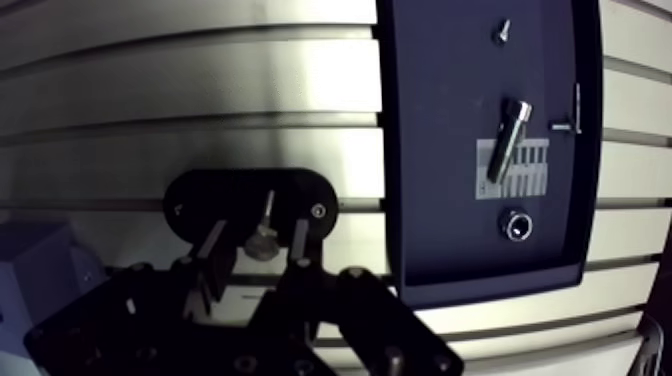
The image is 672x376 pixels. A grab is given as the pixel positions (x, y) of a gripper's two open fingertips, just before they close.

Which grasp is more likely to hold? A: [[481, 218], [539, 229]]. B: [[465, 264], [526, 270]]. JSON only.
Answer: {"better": "A", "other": "misses"}

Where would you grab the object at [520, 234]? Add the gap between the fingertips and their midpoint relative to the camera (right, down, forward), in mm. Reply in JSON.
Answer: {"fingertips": [[463, 227], [554, 220]], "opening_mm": 66, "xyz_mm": [111, 16, 218]}

